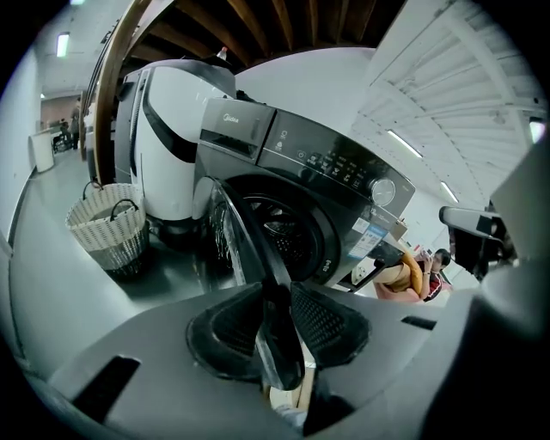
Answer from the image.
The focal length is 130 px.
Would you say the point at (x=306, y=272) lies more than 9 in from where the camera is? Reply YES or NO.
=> YES.
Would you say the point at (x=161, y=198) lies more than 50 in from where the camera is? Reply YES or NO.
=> NO.
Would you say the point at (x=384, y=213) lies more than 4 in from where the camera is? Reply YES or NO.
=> YES.
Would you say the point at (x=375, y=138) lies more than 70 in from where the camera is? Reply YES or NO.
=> YES.
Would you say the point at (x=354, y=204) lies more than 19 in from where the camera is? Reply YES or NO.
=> NO.
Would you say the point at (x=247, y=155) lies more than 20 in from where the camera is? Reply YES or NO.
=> NO.
